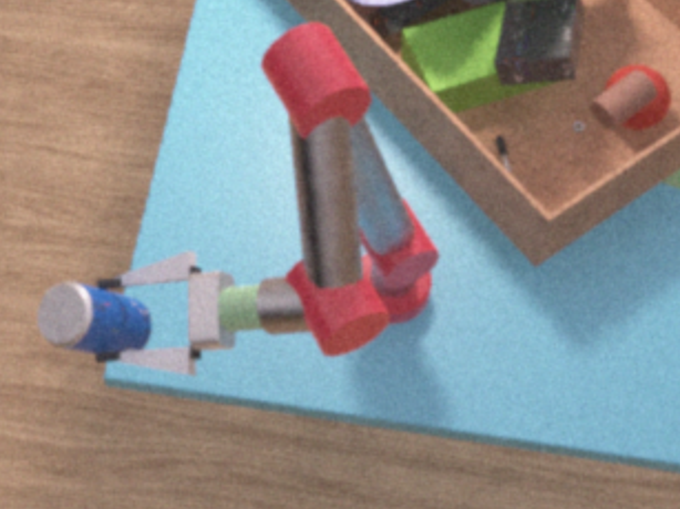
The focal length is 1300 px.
How far into the scene is the surface at column 603, row 182, counting from the camera? Reply in plain English.
Answer:
Maybe 1.57 metres.
I'd like to know how much farther the surface at column 138, row 217 is than the surface at column 293, row 279 from where the camera is. Reply in plain English.
Answer:
1.33 metres more distance.
What's the distance to the box at column 539, row 40 from the camera position? Reply in plain English.
Answer:
That's 1.64 metres.
Estimate how far from the lens the surface at column 366, row 80 is. Reply in plain English.
Answer:
Close to 1.77 metres.
Guess how far the surface at column 565, row 131 is from the lens. Reply in plain English.
Answer:
1.74 metres from the camera.
Q: distance between the surface at column 138, row 217 and the box at column 539, row 40? Reply in plain English.
Answer:
Around 1.13 metres.
What depth does the camera see the surface at column 570, row 222 at? Reply in plain English.
Answer:
Maybe 1.60 metres.
